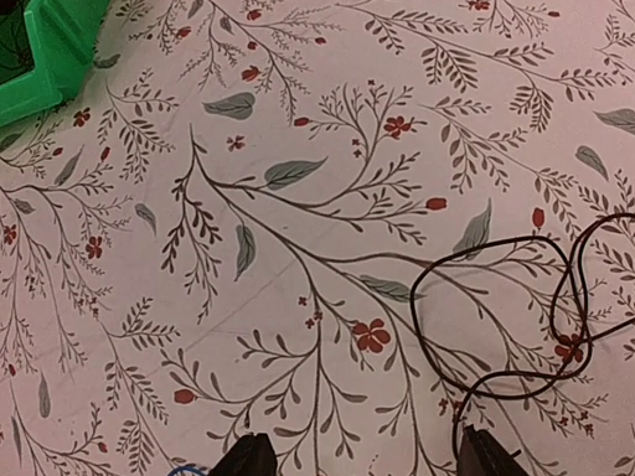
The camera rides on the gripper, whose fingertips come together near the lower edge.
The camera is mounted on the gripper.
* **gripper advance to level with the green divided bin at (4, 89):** 172mm
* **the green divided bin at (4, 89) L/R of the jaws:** left
